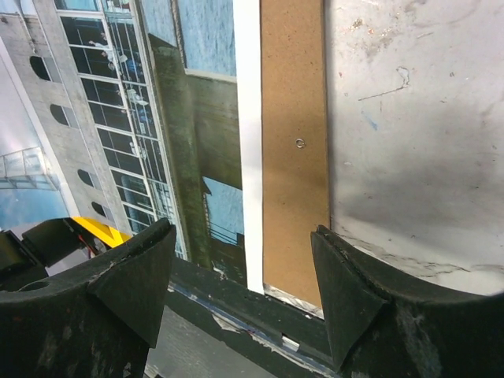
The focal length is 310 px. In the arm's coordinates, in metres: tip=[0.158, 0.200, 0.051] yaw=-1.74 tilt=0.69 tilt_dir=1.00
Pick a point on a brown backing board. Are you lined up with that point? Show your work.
Brown backing board: at (294, 172)
Spot straight below the gripper: (282, 196)
Gap right in the picture ≈ 0.007 m
Gap up in the picture ≈ 0.017 m
Picture right, in the arm's axes = (cos(yaw), sin(yaw)) = (cos(-1.74), sin(-1.74)) = (-0.168, -0.986)
Picture up, in the arm's axes = (-sin(yaw), cos(yaw)) = (0.986, -0.168)
Move = gap right · picture right + gap up · picture up = 0.007 · (-0.168, -0.986) + 0.017 · (0.986, -0.168) = (0.016, -0.010) m
Target = tip + move = (0.158, 0.200) + (0.016, -0.010) = (0.174, 0.190) m
Length of the move = √(0.016² + (-0.010)²) = 0.019 m
Lined up (within 0.02 m)? 0.019 < 0.02, so yes
